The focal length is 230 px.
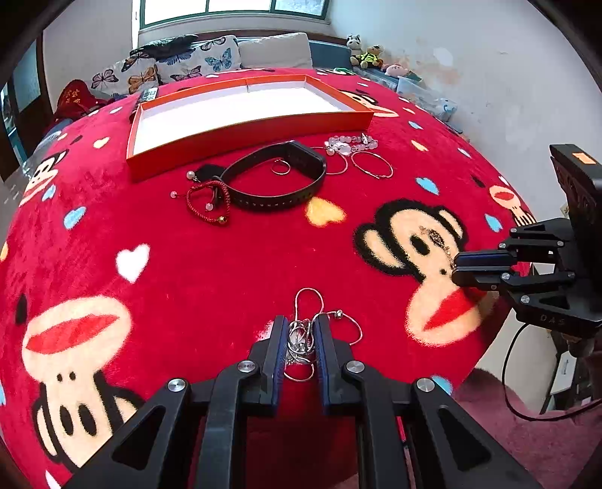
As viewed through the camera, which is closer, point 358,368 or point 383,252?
point 358,368

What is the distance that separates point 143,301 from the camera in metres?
0.119

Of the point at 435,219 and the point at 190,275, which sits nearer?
the point at 190,275

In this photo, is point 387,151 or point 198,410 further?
point 387,151

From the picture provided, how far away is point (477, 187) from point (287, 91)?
354mm

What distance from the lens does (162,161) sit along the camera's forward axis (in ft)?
0.582

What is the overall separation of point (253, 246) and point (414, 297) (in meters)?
0.117

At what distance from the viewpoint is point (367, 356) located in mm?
124

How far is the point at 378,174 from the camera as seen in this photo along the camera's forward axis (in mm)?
221

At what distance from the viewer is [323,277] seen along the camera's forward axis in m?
0.147

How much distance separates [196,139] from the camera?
0.180m

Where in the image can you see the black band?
(278,180)

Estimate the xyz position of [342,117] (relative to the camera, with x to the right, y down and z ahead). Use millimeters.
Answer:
(50, -175, 239)

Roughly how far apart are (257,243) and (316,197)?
0.066 metres

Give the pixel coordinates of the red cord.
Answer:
(208, 201)

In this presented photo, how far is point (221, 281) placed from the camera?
0.445 feet

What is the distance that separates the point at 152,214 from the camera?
0.509 feet

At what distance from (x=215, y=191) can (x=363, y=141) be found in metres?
0.195

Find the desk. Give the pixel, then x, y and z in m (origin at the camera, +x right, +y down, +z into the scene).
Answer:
(210,263), at (-0.058, 0.001, 0.140)

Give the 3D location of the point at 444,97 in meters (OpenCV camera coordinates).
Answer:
(1.088, -1.254, 1.175)

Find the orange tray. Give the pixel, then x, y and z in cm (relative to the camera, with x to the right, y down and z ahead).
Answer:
(248, 129), at (-5.3, -13.2, 20.1)
